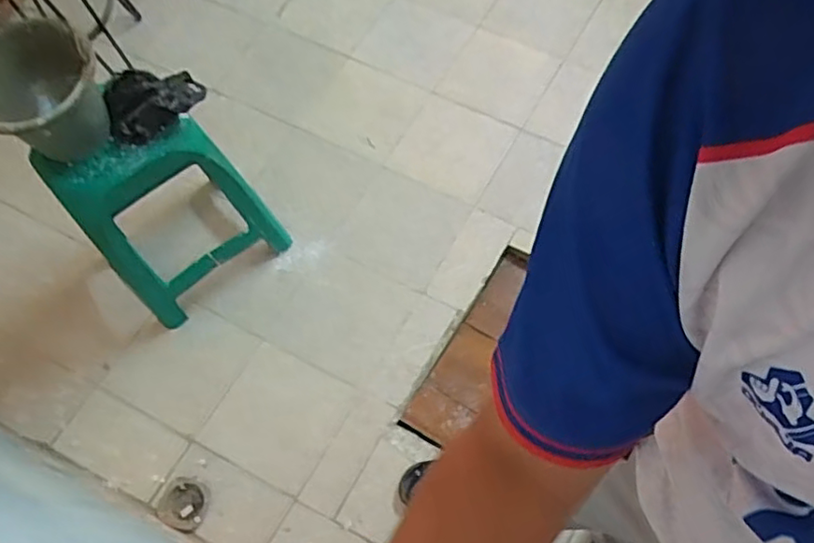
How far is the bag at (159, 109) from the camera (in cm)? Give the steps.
Edge pixels: (103, 96), (206, 96)
Physical size ≈ 22.0 cm
Apparent size = 206 - 103 = 103 px
Focal length ≈ 620 px
Distance from the camera = focal length × physical size / apparent size = 620 × 22.0 / 103 = 132.4 cm
